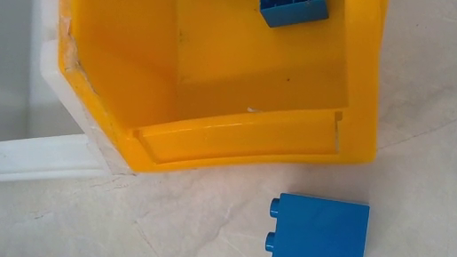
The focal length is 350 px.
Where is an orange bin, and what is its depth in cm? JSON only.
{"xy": [171, 56], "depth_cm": 19.9}
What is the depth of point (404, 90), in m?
0.17
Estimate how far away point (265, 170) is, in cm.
19.2
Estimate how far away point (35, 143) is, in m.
0.19
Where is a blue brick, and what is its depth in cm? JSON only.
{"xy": [319, 236], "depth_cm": 15.0}
